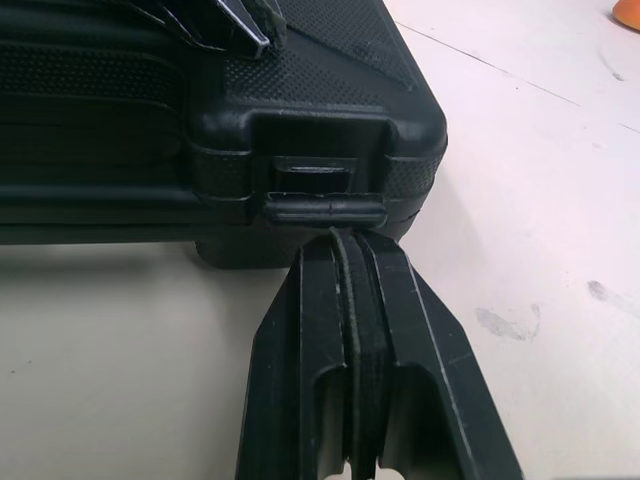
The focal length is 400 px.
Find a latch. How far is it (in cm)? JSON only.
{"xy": [326, 205], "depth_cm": 8.8}
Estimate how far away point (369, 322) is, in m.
0.062
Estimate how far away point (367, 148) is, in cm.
9.0
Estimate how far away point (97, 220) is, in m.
0.089
